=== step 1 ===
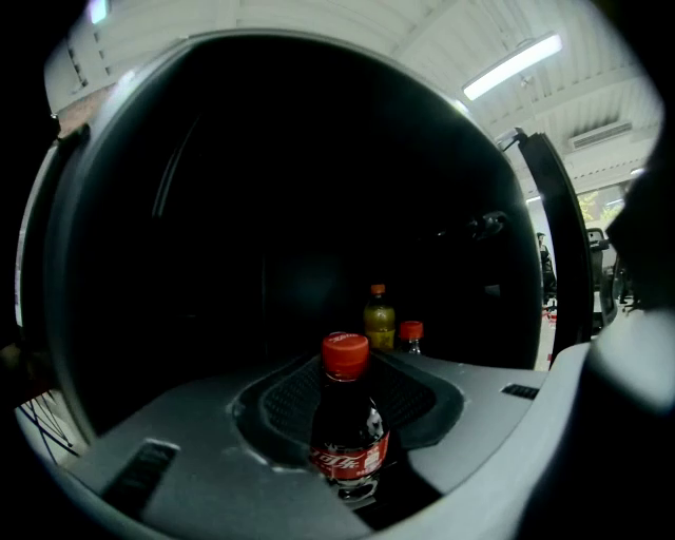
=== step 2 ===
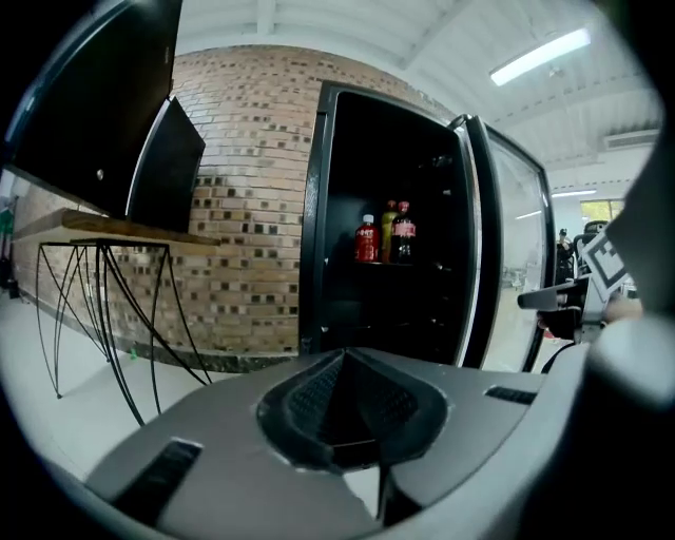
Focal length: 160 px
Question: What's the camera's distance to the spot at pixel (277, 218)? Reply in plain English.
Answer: The camera sees the spot at pixel (277, 218) at a depth of 78.7 cm.

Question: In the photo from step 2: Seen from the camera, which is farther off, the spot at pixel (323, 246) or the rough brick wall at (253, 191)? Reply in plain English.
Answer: In terms of distance to the camera, between the spot at pixel (323, 246) and the rough brick wall at (253, 191) the larger belongs to the rough brick wall at (253, 191).

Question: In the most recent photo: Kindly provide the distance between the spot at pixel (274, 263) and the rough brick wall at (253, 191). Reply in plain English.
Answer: Measured in 3D, the distance from the spot at pixel (274, 263) to the rough brick wall at (253, 191) is 40.0 cm.

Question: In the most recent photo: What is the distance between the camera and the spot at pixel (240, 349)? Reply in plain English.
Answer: Looking through the camera, the spot at pixel (240, 349) is about 76.4 cm away.

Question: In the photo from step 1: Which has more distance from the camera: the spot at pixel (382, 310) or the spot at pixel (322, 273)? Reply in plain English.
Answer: Of the spot at pixel (322, 273) and the spot at pixel (382, 310), the one sitting further away is the spot at pixel (322, 273).

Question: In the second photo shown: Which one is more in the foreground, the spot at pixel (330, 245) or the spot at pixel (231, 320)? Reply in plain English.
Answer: Between the spot at pixel (330, 245) and the spot at pixel (231, 320), the one that comes first in depth is the spot at pixel (330, 245).

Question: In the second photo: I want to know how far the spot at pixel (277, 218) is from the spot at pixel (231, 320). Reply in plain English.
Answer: Straight-line distance, the spot at pixel (277, 218) to the spot at pixel (231, 320): 60.6 cm.

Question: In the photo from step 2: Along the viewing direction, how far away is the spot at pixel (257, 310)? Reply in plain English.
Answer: The scene depth at the spot at pixel (257, 310) is 78.8 cm.

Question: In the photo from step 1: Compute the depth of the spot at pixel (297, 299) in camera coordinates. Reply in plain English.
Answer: The spot at pixel (297, 299) is at a depth of 30.6 cm.

